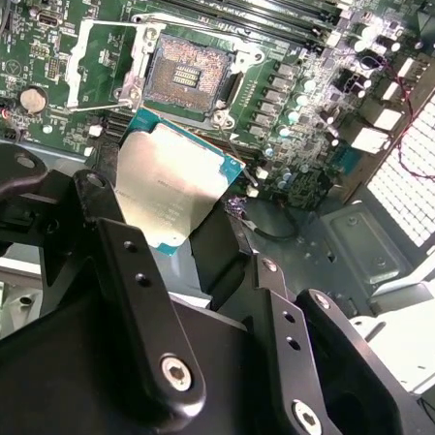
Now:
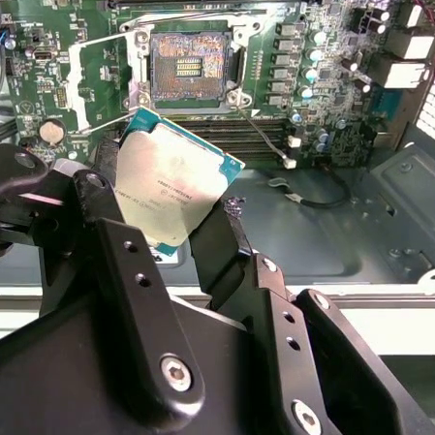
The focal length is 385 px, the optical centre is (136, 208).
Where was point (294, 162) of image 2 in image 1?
[256, 191]
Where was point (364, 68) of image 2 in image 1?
[337, 124]
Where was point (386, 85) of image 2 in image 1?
[352, 144]
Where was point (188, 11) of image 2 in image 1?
[201, 22]
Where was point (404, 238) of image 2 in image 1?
[337, 284]
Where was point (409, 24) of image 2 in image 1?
[384, 97]
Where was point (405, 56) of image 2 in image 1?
[374, 124]
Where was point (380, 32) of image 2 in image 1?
[359, 96]
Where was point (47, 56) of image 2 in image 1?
[52, 22]
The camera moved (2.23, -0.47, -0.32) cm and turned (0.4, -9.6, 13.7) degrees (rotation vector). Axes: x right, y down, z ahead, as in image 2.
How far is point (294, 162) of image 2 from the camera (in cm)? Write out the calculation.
In image 1: (256, 191)
Lens distortion: small
Without the rotation = (256, 191) rotated by (-0.4, 9.6, -13.7) degrees = (323, 155)
Shift in x = 323 - 294 = 29 px
Pixels from centre = 323 - 136 = 187 px
Depth = (focal length * move right - pixels from centre * move ahead) / shift = (385 * 2.23 - 187 * (-0.32)) / 29 = (858.55 - (-59.84)) / 29 = 918.39 / 29 = 31.7 cm
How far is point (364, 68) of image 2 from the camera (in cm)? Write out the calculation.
In image 1: (337, 124)
Lens distortion: small
Without the rotation = (337, 124) rotated by (-0.4, 9.6, -13.7) degrees = (397, 60)
Shift in x = 397 - 364 = 33 px
Pixels from centre = 397 - 136 = 261 px
Depth = (focal length * move right - pixels from centre * move ahead) / shift = (385 * 2.23 - 261 * (-0.32)) / 33 = (858.55 - (-83.52)) / 33 = 942.07 / 33 = 28.5 cm
